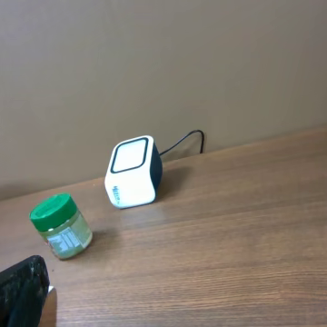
### Check the length of the green-lidded jar at (62, 225).
9.6 centimetres, roughly.

### Distance from camera: which is greater, the green-lidded jar at (62, 225) or the white barcode scanner at (133, 171)?
The white barcode scanner is the farther one.

### How far is the white barcode scanner at (133, 171) to the green-lidded jar at (62, 225)?
Roughly 14.5 centimetres in a straight line.

